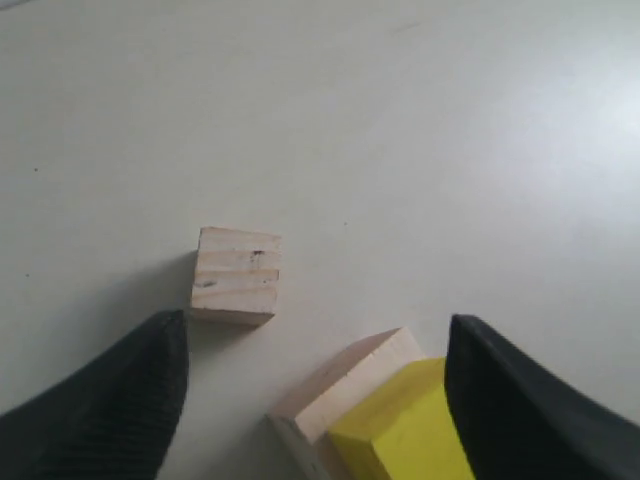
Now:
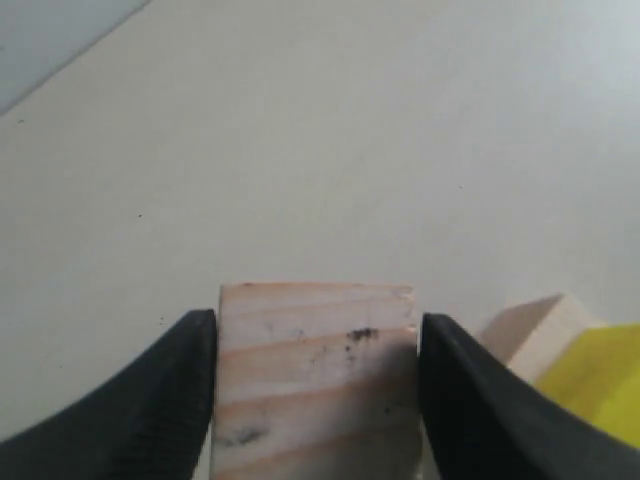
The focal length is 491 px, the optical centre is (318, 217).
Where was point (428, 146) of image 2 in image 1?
[329, 185]
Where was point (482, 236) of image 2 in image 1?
[355, 273]
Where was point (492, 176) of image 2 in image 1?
[376, 224]
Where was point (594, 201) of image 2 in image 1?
[453, 266]
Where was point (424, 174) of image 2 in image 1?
[319, 208]
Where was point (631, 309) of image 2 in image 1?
hidden
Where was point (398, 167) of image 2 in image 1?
[298, 196]
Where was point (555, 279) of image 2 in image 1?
[407, 324]
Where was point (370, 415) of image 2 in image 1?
on the gripper
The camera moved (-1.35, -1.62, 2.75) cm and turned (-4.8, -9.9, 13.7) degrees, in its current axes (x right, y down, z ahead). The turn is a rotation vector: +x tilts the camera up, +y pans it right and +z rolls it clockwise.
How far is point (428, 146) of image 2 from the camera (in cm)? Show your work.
Match in image 1: (329, 185)
Lens distortion: small
Corrected for the turn = (329, 185) rotated by (4.8, 9.9, -13.7) degrees = (402, 131)
Shift in x = 402 − 428 = -26 px
Pixels from centre = 402 − 318 = 84 px
Depth = (focal length × move right − pixels from centre × move ahead) ÷ shift = (491 × (-1.35) − 84 × 2.75) ÷ (-26) = (-662.85 − 231) ÷ (-26) = -893.85 ÷ (-26) = 34.4 cm
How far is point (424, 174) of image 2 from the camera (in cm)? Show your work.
Match in image 1: (319, 208)
Lens distortion: small
Corrected for the turn = (319, 208) rotated by (4.8, 9.9, -13.7) degrees = (397, 156)
Shift in x = 397 − 424 = -27 px
Pixels from centre = 397 − 318 = 79 px
Depth = (focal length × move right − pixels from centre × move ahead) ÷ shift = (491 × (-1.35) − 79 × 2.75) ÷ (-27) = (-662.85 − 217.25) ÷ (-27) = -880.1 ÷ (-27) = 32.6 cm
